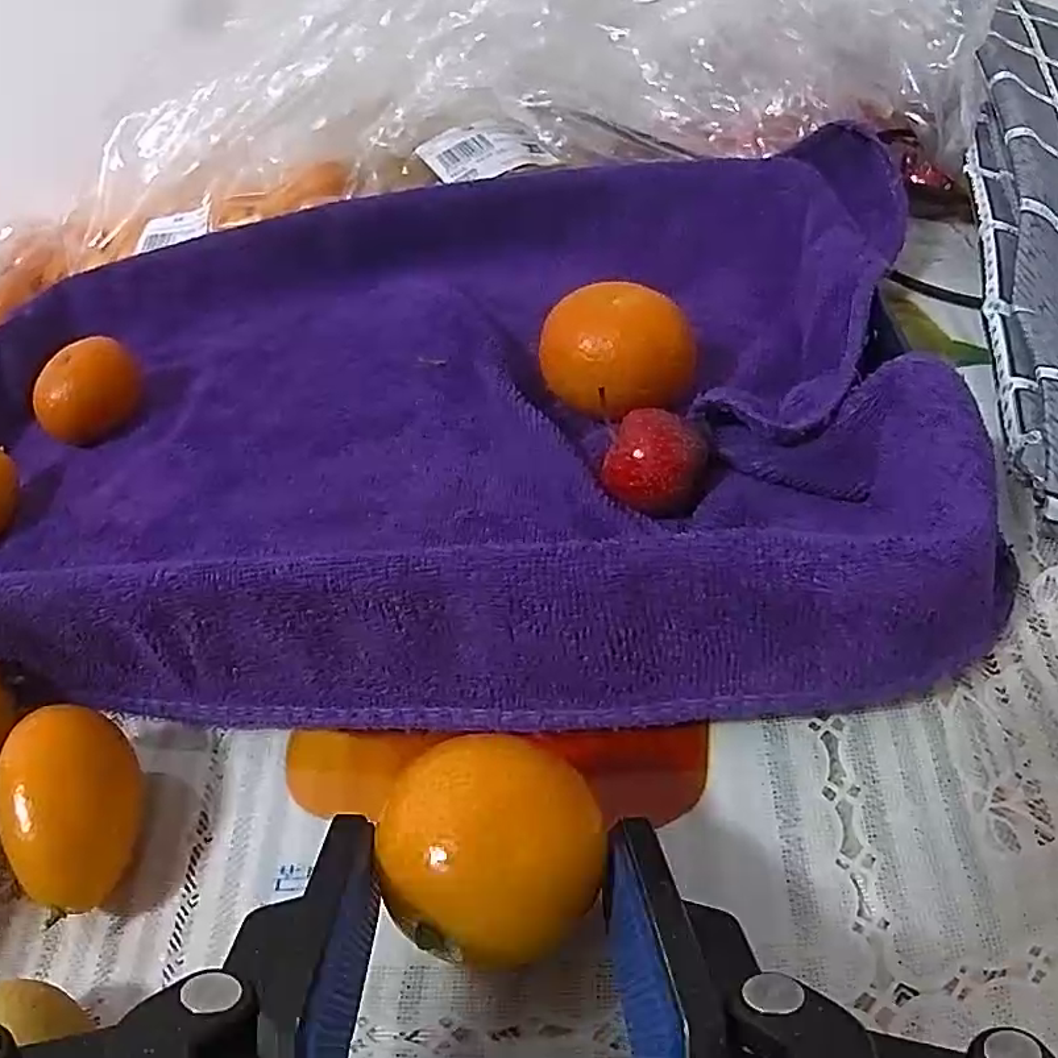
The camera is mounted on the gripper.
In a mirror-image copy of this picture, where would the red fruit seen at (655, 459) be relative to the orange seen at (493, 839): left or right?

left

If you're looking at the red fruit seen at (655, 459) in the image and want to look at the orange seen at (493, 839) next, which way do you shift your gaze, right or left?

left

